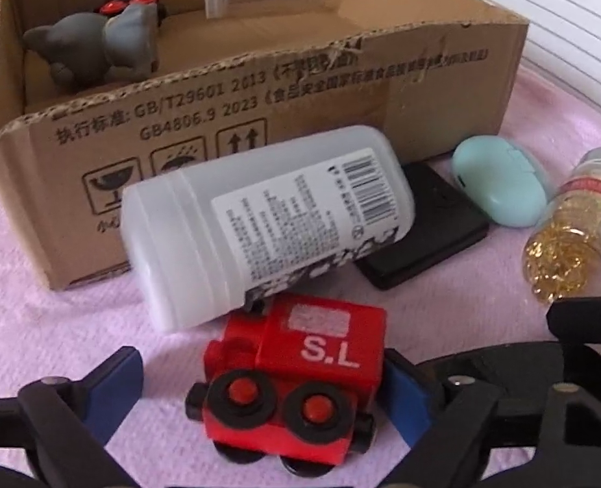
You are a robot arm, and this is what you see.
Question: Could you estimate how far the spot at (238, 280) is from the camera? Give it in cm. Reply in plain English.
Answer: The distance between the lens and the spot at (238, 280) is 12.3 centimeters.

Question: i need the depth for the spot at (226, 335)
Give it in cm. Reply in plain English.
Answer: The z-distance from the camera to the spot at (226, 335) is 13.7 centimeters.

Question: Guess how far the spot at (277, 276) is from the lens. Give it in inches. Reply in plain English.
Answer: The spot at (277, 276) sits 5.1 inches from the camera.

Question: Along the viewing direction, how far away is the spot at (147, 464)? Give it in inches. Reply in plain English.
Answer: From the viewpoint of this photo, the spot at (147, 464) is 5.2 inches away.

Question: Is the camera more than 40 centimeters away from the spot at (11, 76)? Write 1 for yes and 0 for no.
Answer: 0

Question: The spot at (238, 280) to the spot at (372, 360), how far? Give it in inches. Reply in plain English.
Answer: In the real scene, the spot at (238, 280) and the spot at (372, 360) are separated by 1.7 inches, point to point.

